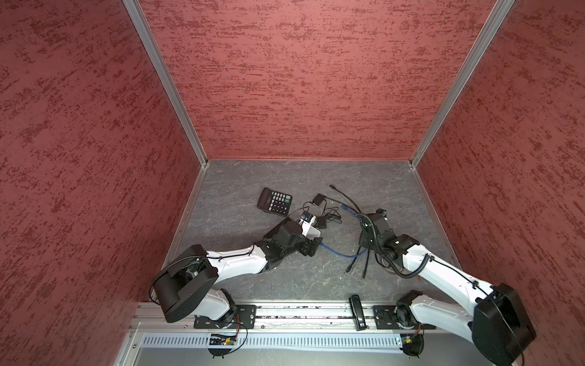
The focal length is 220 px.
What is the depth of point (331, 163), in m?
1.24
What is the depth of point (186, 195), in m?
1.11
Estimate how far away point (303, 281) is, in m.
0.83
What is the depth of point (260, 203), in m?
1.02
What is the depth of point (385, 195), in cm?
110.1
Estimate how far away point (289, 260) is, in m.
0.88
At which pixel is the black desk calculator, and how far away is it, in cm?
(270, 201), 103.2 cm
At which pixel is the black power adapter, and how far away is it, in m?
(320, 198), 1.064 m
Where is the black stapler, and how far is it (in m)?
(356, 306), 0.745 m
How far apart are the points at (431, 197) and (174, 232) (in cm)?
127.0
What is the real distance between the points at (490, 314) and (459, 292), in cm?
7.4
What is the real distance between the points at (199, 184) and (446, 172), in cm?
122.0
